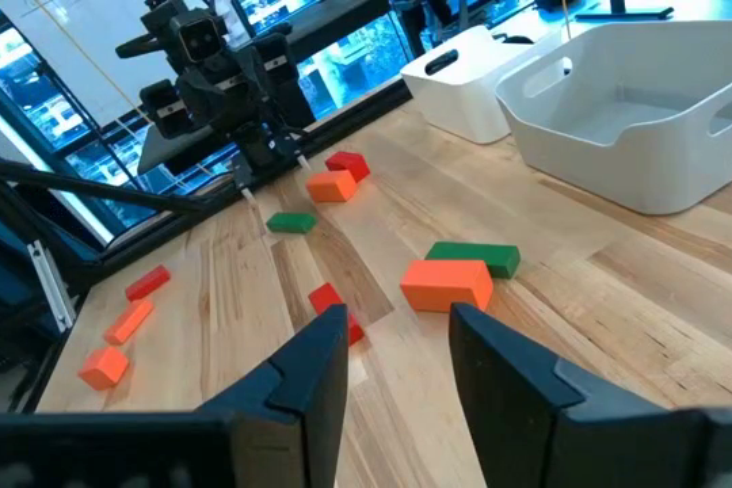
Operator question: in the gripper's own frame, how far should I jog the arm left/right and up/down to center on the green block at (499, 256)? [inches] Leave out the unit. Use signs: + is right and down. [3.8, 2.8]
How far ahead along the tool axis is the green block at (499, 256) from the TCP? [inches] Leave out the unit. 8.7
